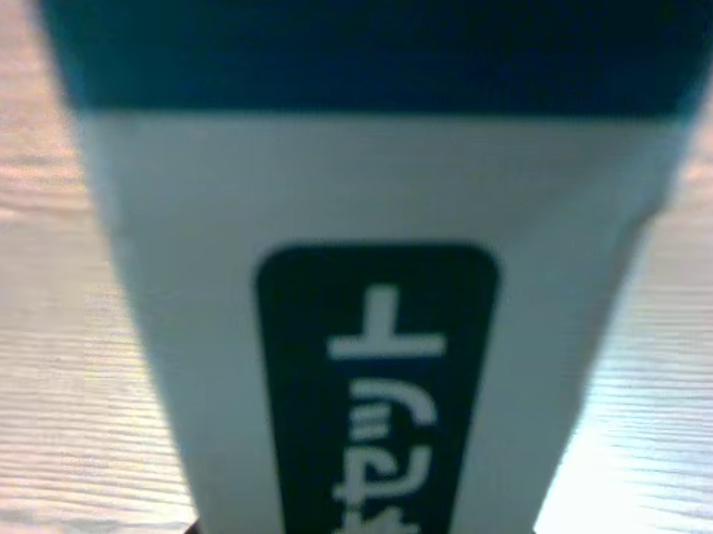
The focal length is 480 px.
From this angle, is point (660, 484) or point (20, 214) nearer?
point (660, 484)

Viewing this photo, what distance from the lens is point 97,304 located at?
10.69 inches

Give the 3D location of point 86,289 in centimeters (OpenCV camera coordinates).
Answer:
(-14.9, 1.3, 27.1)

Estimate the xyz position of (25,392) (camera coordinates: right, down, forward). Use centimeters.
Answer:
(-19.7, 7.5, 29.3)

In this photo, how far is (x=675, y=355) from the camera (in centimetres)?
22.8

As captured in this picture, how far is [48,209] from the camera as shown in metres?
0.263

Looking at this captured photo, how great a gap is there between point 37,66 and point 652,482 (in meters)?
0.381

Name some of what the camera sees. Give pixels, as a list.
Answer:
- blue-and-white box [370,297]

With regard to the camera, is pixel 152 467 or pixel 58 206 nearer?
pixel 58 206

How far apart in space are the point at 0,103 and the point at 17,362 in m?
0.147

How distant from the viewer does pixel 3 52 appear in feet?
0.812

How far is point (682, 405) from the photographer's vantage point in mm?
233

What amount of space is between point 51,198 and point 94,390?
0.112 meters

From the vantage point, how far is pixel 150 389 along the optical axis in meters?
0.278

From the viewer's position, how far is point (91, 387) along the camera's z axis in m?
0.284

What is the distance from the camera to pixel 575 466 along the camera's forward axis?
24.8 centimetres

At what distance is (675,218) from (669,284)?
31 millimetres

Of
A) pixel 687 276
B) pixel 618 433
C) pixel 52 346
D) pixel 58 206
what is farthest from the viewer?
pixel 52 346
